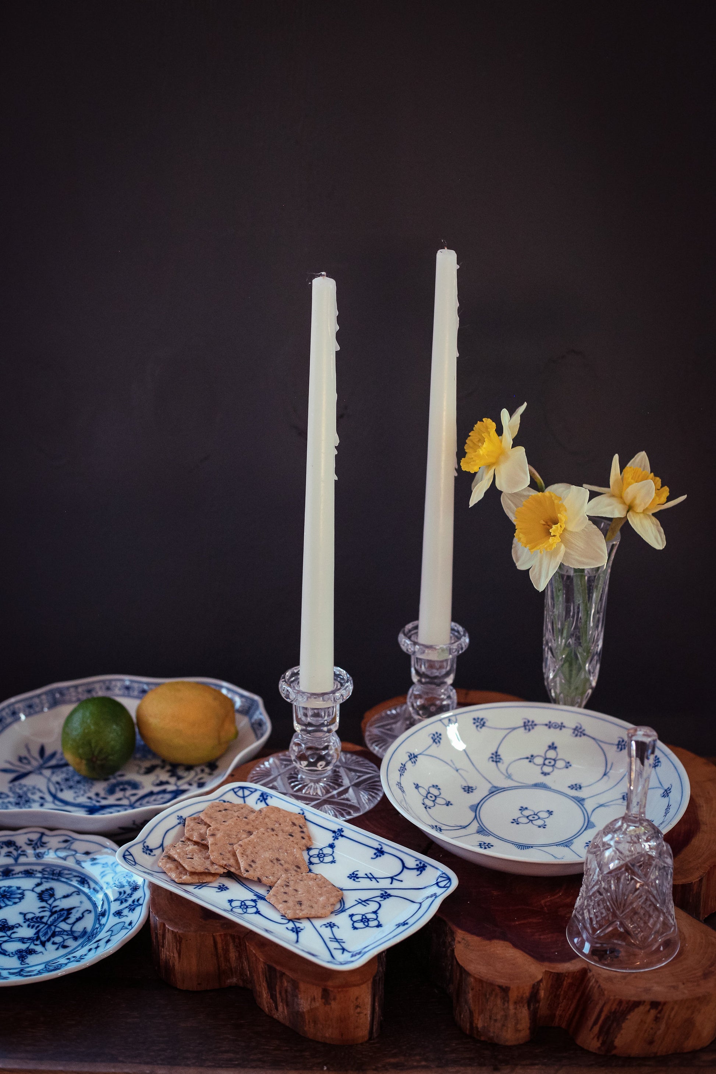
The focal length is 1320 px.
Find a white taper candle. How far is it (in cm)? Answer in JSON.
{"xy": [320, 497], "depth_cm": 82.6}
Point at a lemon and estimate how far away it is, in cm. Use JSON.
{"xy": [187, 722], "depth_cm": 94.5}
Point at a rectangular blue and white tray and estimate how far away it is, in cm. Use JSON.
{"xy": [333, 854], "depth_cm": 78.6}
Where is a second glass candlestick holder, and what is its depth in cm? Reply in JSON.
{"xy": [320, 754], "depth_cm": 86.8}
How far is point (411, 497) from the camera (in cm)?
107.5
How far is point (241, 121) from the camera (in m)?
0.99
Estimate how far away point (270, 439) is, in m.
1.06
